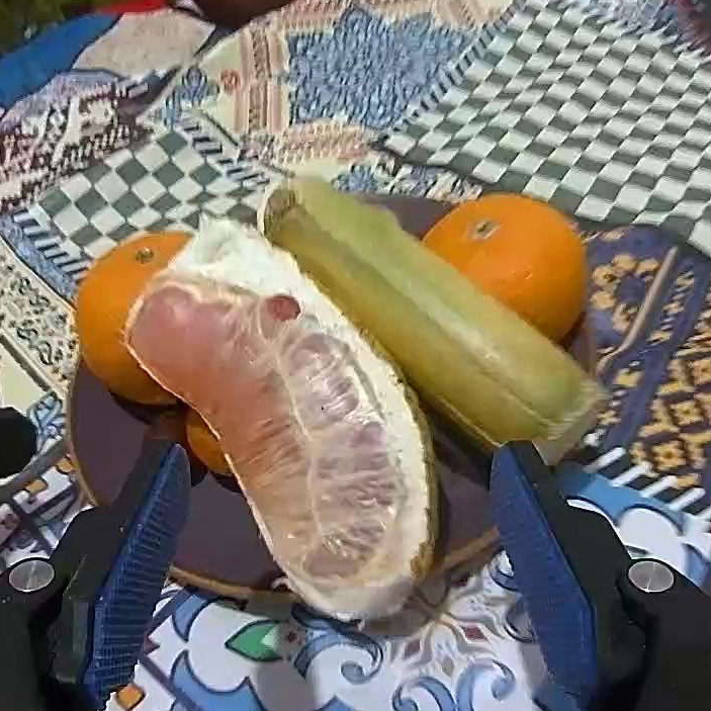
- If the aim is to nudge the peeled pomelo wedge at pixel (x=317, y=424) so it ends up further from the small orange at pixel (x=514, y=246), should the gripper contact the peeled pomelo wedge at pixel (x=317, y=424) on its left or right side from the camera's perspective?
- right
- Were the small orange at pixel (x=514, y=246) exchanged with an item placed at the very middle of the picture, in which direction, right or left, would the small orange at pixel (x=514, y=246) be carried?
- left
- Reading the picture as a north-up map, is the small orange at pixel (x=514, y=246) further south than the peeled pomelo wedge at pixel (x=317, y=424)?
- no
- If y coordinates were measured upward from the bottom edge of the photo, which of the peeled pomelo wedge at pixel (x=317, y=424) or the small orange at pixel (x=514, y=246) would have the smaller y?
- the peeled pomelo wedge
- If the picture stays fixed, which way must the frame move to put the dark brown round plate at pixel (x=221, y=551) in the centre, right or left?
- left
